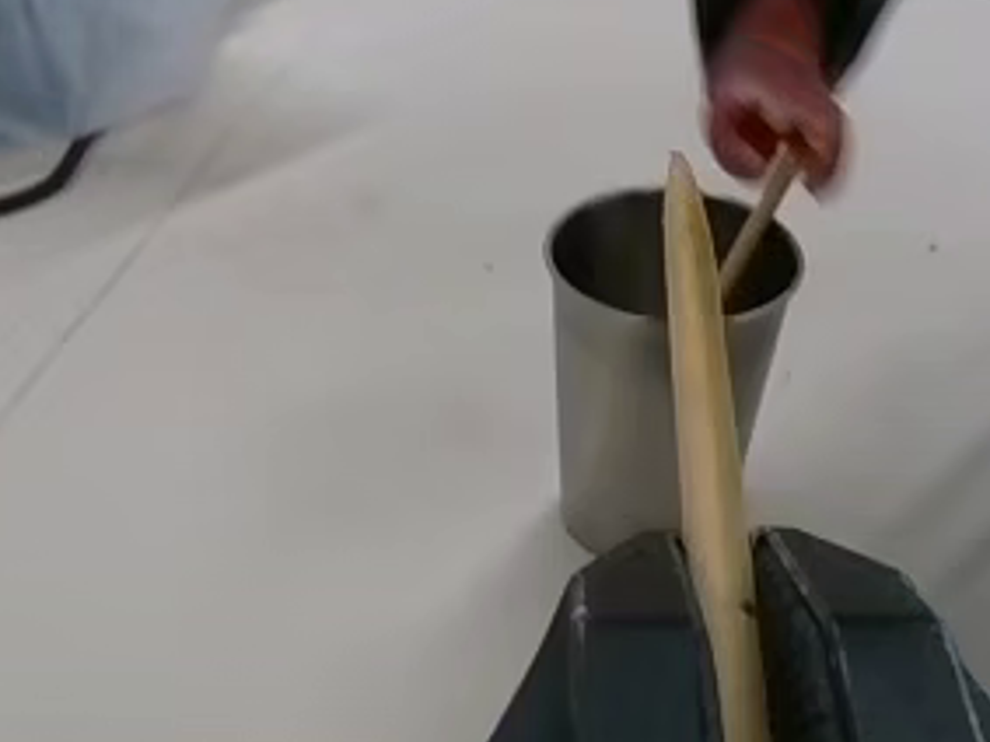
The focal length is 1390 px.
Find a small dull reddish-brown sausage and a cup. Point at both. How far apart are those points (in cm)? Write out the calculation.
Small dull reddish-brown sausage: at (774, 99), depth ≈ 18.6 cm
Cup: at (603, 253), depth ≈ 34.5 cm
Offset in the image plane ≈ 2.5 cm
Depth offset = 34.5 - 18.6 = 15.9 cm
Distance = √(offset in the image plane² + depth offset²) = √(2.5² + 15.9²) = 16.1 cm
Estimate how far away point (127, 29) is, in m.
0.507
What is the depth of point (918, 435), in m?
0.408
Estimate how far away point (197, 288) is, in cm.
45.5
